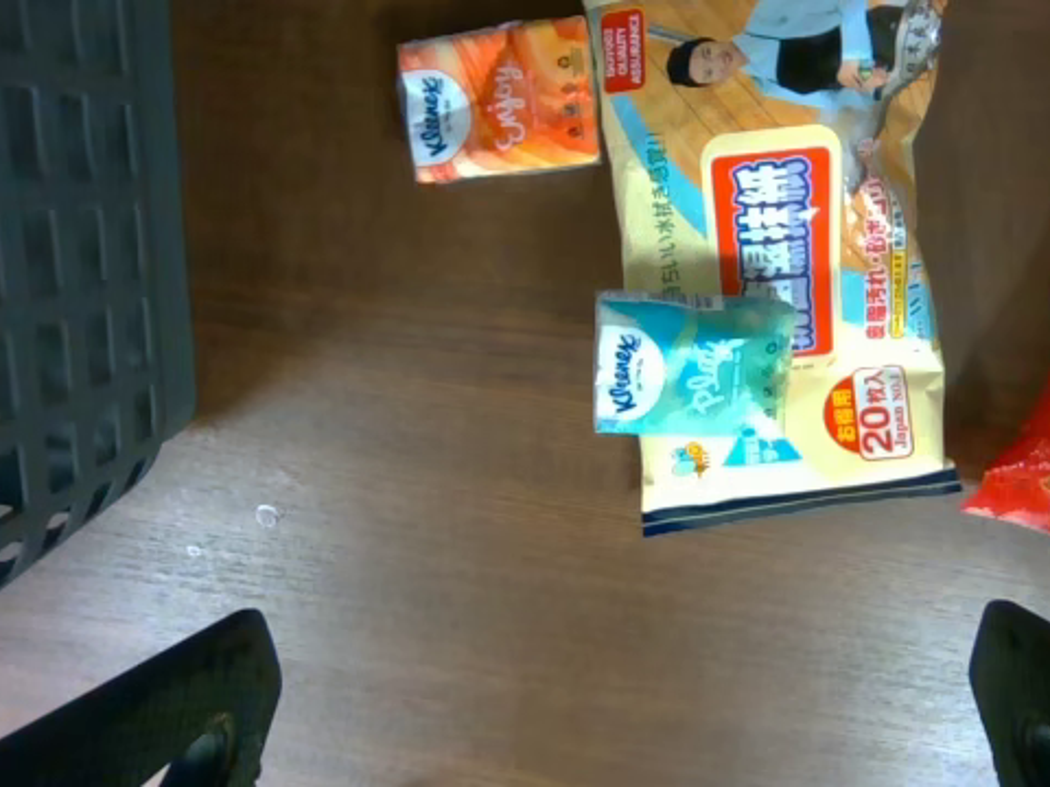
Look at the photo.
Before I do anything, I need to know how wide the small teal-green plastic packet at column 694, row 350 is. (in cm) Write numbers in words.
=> Seven centimetres.
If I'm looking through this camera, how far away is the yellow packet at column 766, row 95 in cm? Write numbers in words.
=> Twenty-five centimetres.
